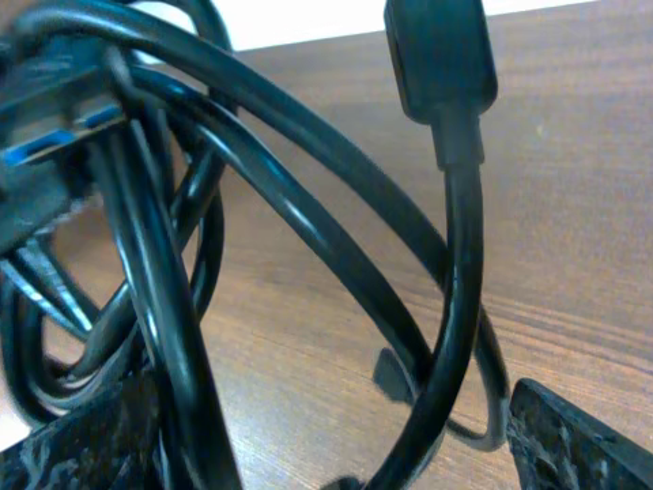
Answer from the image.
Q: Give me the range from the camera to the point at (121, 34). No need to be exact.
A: ~4 inches
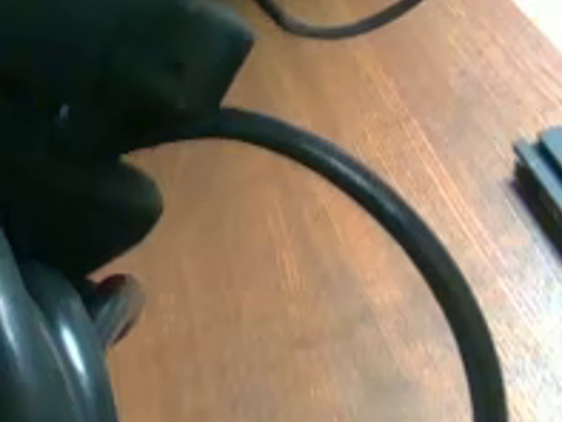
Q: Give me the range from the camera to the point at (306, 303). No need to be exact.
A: ~21 inches
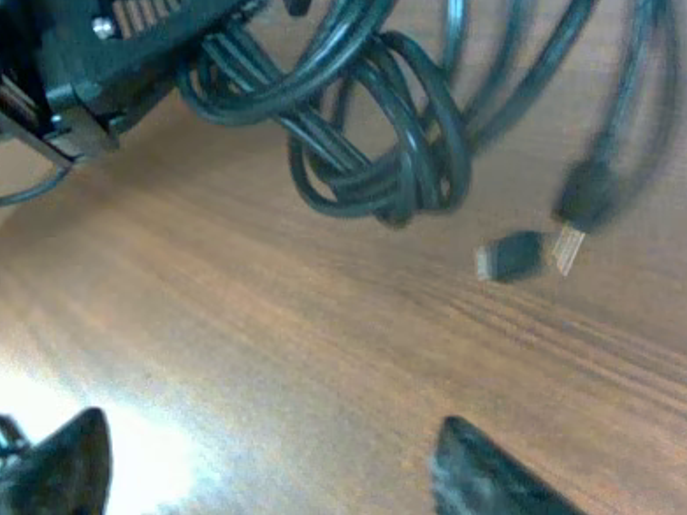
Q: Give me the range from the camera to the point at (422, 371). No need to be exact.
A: ~18 inches
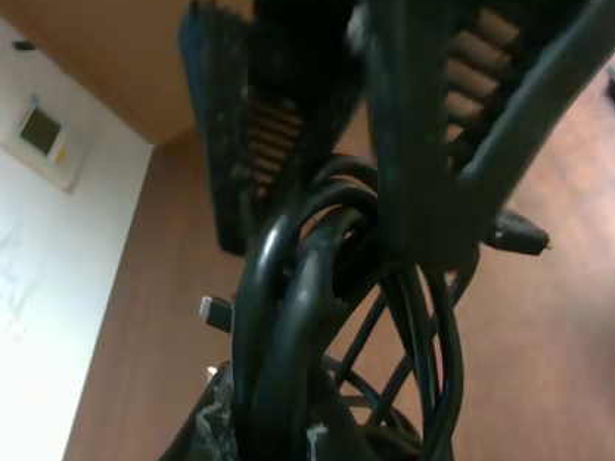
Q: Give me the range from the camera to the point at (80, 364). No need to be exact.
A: ~27 inches
